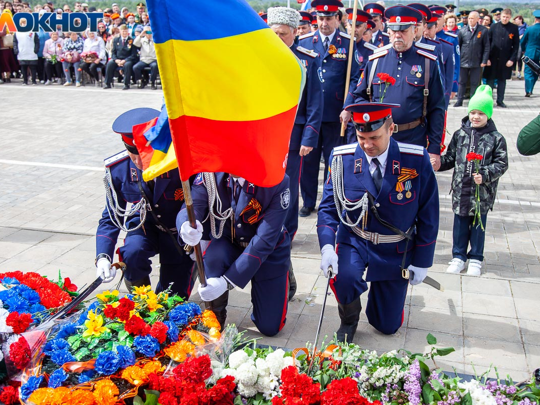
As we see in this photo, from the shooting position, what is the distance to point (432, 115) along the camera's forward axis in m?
5.94

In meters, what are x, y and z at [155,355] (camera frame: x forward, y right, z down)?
(3.03, -0.59, 0.79)

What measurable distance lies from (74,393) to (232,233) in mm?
1748

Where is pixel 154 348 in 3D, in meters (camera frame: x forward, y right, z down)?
(2.98, -0.59, 0.74)

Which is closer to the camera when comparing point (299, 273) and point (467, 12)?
point (299, 273)

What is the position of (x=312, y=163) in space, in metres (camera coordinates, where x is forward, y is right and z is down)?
(7.05, 0.51, -0.47)

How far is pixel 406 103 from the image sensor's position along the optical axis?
590cm

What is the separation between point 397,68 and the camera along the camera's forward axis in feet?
19.6

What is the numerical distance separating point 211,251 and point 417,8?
477cm

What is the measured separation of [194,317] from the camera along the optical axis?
3.30 meters

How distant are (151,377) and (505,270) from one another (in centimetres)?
390

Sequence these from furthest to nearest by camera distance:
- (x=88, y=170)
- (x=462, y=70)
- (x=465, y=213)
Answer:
(x=462, y=70), (x=88, y=170), (x=465, y=213)

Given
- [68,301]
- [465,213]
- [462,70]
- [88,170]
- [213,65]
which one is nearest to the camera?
[213,65]

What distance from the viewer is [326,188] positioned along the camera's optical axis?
427 centimetres

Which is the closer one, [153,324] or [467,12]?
[153,324]

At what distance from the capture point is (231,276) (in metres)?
3.89

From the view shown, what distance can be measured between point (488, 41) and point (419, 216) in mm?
11499

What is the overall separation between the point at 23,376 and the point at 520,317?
358 cm

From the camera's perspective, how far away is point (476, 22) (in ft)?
46.7

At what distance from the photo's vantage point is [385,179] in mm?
4041

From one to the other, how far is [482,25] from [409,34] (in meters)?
9.97

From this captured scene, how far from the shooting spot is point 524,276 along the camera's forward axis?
17.5 ft

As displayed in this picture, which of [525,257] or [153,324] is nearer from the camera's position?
[153,324]
